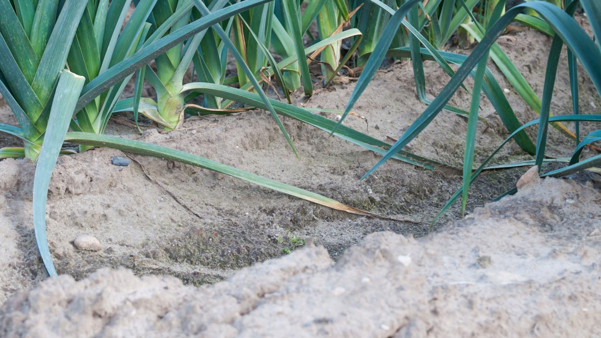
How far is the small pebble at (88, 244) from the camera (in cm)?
250.0
